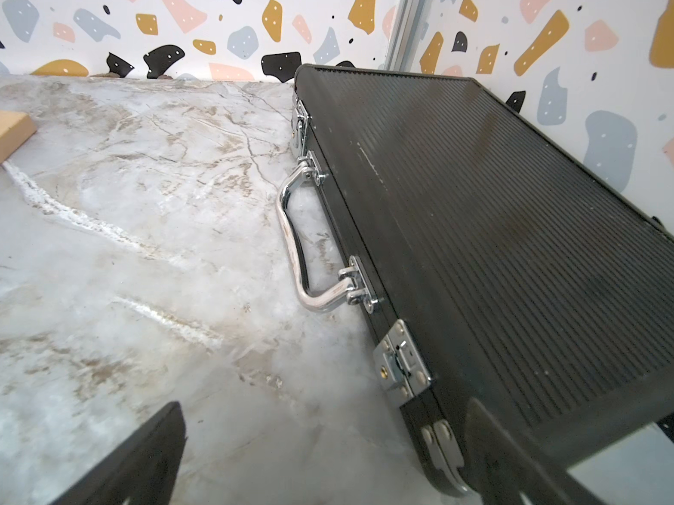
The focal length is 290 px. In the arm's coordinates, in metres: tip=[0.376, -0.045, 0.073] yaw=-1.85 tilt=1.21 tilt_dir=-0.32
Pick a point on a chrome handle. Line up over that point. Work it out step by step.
Chrome handle: at (294, 245)
Where the gripper would land: (313, 454)
Offset right in the image: about -0.019 m
Offset up in the image: about 0.114 m
Image right, in the arm's axes = (cos(yaw), sin(yaw)) = (cos(-1.85), sin(-1.85)) = (-0.276, -0.961)
Image up, in the arm's axes = (-sin(yaw), cos(yaw)) = (0.961, -0.276)
Move = offset right * image right + offset up * image up = -0.019 * (-0.276, -0.961) + 0.114 * (0.961, -0.276) = (0.115, -0.013) m
Goal = tip + move = (0.376, -0.045) + (0.115, -0.013) = (0.491, -0.058) m
Length of the move = sqrt(0.115^2 + (-0.013)^2) = 0.116 m
Already lined up (within 0.02 m)? 0.116 >= 0.02, so no
